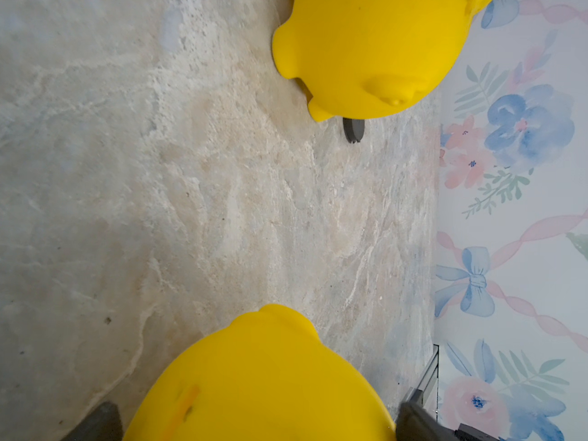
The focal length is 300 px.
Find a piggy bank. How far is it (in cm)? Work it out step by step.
Position in the image: (373, 34)
Opposite edges: (272, 43), (463, 43)
Size in the image = 463 - 272 = 191 px
Physical size ~ 10.3 cm
Depth = focal length * physical size / size in the image = 300 * 10.3 / 191 = 16.2 cm
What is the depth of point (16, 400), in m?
0.095
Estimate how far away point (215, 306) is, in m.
0.159
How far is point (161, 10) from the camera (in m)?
0.129
